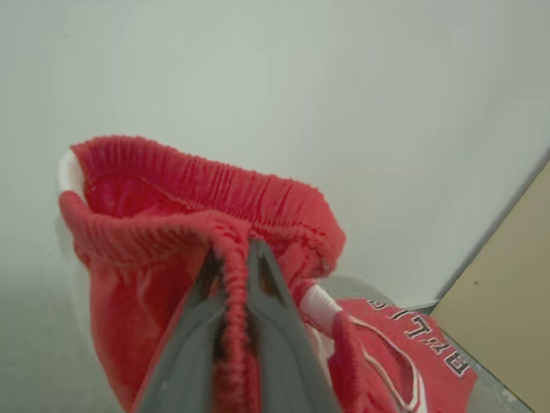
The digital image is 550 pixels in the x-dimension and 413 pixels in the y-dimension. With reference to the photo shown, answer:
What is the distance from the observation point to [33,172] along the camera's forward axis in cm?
36.9

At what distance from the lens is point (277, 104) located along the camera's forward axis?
0.531 meters

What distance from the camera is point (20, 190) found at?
0.367 metres

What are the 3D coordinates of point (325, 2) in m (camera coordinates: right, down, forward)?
(0.062, -0.260, 0.493)

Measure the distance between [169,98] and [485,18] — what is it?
0.553 metres

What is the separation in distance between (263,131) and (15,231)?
1.145ft

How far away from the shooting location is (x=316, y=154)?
2.042 feet

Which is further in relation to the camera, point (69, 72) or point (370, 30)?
point (370, 30)

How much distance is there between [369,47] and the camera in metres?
0.566

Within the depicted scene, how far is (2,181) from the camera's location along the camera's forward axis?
352mm

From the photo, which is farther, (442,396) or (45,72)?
(442,396)

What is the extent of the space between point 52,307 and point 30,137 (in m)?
0.180

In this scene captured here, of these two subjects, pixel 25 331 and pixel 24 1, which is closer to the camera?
pixel 25 331

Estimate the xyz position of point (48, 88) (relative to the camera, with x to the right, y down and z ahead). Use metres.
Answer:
(-0.226, -0.119, 0.346)

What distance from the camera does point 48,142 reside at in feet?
1.202

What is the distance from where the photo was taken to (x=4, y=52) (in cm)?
31.2

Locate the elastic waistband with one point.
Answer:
[202, 181]

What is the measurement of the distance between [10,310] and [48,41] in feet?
0.829
